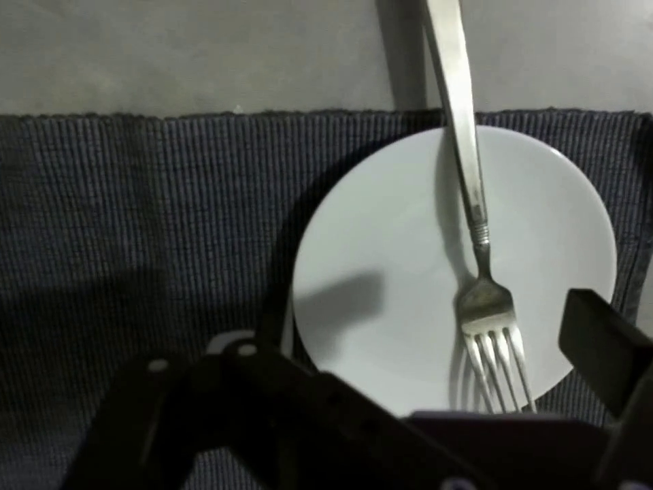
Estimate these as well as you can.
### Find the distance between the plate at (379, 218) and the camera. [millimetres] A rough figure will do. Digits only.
205

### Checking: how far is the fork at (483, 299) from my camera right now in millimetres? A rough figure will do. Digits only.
211

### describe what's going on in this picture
a metal fork is lying across a round white plate, with its handle sticking out past the rim. the plate sits on a dark ribbed mat on a grey surface. dark gripper parts cover the bottom of the view and cast shadows over the scene.

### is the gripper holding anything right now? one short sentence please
it doesn't look like it's holding anything.

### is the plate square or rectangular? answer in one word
round

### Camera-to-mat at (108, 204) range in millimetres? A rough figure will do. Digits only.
212

